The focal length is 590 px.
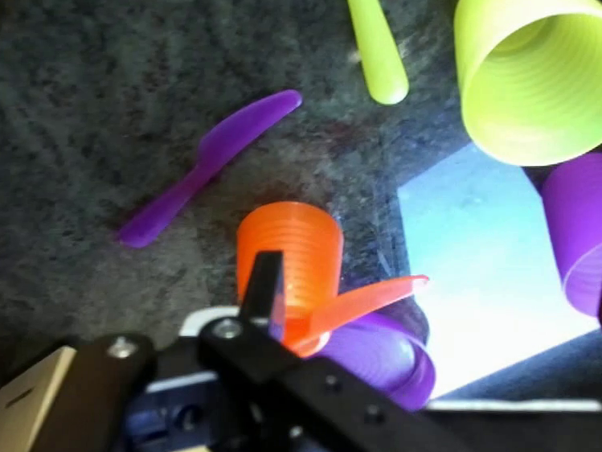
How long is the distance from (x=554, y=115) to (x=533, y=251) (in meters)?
0.179

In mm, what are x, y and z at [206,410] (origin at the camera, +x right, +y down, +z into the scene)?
(-18, 36, 117)

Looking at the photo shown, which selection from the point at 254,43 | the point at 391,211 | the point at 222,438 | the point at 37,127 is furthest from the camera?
the point at 391,211

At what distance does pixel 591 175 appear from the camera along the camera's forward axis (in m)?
0.349

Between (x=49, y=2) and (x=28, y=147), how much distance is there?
0.334 feet

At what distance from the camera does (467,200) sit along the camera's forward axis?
0.398m

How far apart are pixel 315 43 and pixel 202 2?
6.3 cm

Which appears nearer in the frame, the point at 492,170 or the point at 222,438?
the point at 222,438

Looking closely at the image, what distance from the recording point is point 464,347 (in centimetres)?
52.3

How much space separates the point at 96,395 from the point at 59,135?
0.306 metres

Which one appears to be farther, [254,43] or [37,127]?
[37,127]

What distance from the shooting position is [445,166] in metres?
0.377

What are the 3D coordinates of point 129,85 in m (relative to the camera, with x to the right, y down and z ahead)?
(-0.098, -0.081, 0.343)

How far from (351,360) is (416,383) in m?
0.063

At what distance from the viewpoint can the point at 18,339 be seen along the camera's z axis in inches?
20.38

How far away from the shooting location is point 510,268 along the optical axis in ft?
1.465

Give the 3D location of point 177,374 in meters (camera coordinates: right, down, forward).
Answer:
(-0.023, 0.028, 0.112)

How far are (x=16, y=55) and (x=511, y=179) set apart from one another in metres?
0.308

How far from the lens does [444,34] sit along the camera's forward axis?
12.39 inches

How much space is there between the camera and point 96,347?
110 mm

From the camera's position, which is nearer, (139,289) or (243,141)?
(243,141)

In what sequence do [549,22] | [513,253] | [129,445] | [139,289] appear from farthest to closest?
1. [139,289]
2. [513,253]
3. [549,22]
4. [129,445]

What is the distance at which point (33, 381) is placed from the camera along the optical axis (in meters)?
0.513
